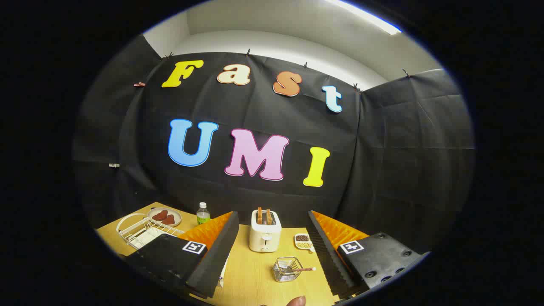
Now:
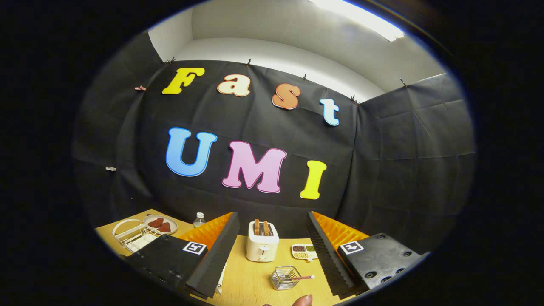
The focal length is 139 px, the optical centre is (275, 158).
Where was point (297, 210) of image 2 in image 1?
[300, 198]
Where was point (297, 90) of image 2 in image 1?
[298, 77]
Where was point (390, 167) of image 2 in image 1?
[394, 156]
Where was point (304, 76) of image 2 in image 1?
[305, 64]
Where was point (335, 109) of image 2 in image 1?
[338, 96]
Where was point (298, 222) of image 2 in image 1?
[301, 210]
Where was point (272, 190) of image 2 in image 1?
[275, 177]
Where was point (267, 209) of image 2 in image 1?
[270, 197]
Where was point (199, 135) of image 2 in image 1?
[200, 125]
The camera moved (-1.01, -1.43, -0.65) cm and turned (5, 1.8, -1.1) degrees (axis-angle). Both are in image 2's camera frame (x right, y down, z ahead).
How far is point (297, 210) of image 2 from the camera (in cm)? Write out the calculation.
Match in image 1: (300, 198)
Lens distortion: too large to triangulate
Depth: about 81.9 cm
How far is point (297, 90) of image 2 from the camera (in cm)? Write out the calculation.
Match in image 1: (298, 77)
Lens distortion: too large to triangulate
Depth: about 88.6 cm
